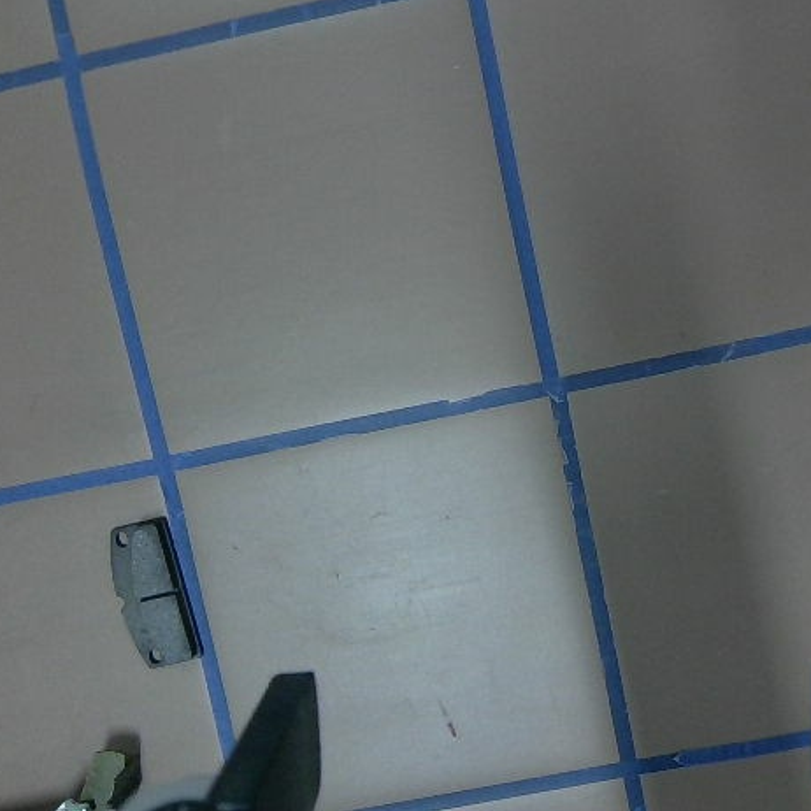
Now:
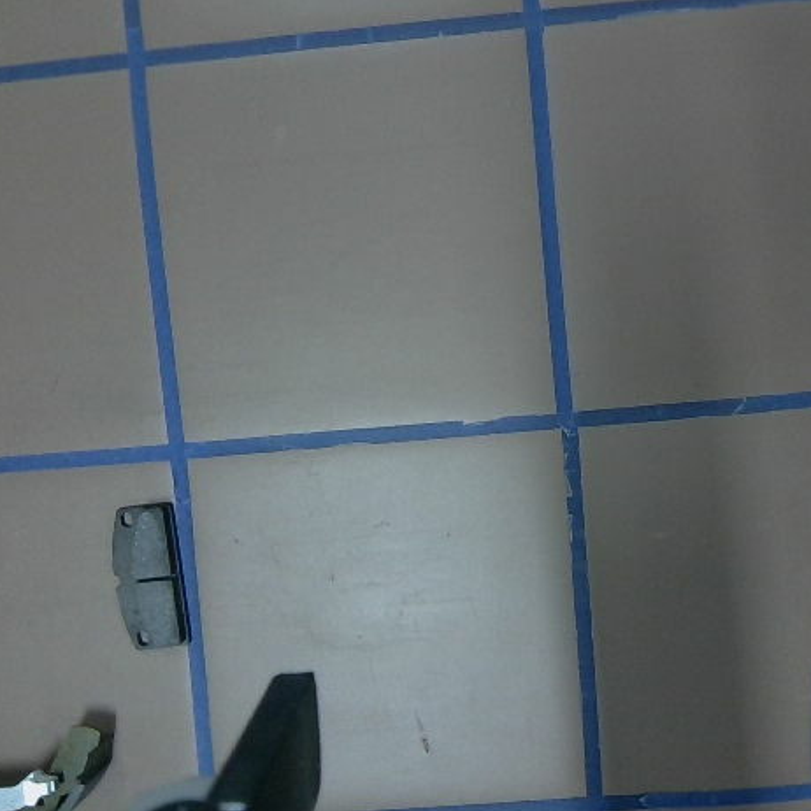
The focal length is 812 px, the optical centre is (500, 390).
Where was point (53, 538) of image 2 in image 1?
[51, 566]
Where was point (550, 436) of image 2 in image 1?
[539, 405]
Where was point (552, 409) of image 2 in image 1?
[537, 377]
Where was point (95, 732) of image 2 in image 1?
[120, 755]
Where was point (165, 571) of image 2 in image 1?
[168, 586]
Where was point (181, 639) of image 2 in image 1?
[193, 653]
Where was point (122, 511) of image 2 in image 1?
[116, 532]
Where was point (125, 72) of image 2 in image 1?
[60, 81]
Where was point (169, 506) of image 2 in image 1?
[162, 521]
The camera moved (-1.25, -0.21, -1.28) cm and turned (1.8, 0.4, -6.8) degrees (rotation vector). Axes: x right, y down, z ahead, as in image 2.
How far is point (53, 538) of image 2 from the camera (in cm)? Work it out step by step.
Match in image 1: (51, 566)
Lens distortion: small
With the camera's turn undone = (51, 566) rotated by (-1.8, -0.4, 6.8) degrees = (21, 538)
Shift in x = 21 − 53 = -32 px
Pixels from centre = 21 − 500 = -479 px
Depth = (focal length × move right − pixels from centre × move ahead) / shift = (812 × (-1.25) − (-479) × (-1.28)) / (-32) = (-1015 − 613.12) / (-32) = -1628.12 / (-32) = 50.9 cm
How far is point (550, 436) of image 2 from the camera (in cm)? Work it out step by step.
Match in image 1: (539, 405)
Lens distortion: small
With the camera's turn undone = (539, 405) rotated by (-1.8, -0.4, 6.8) degrees = (530, 435)
Shift in x = 530 − 550 = -20 px
Pixels from centre = 530 − 500 = 30 px
Depth = (focal length × move right − pixels from centre × move ahead) / shift = (812 × (-1.25) − 30 × (-1.28)) / (-20) = (-1015 − (-38.4)) / (-20) = -976.6 / (-20) = 48.8 cm
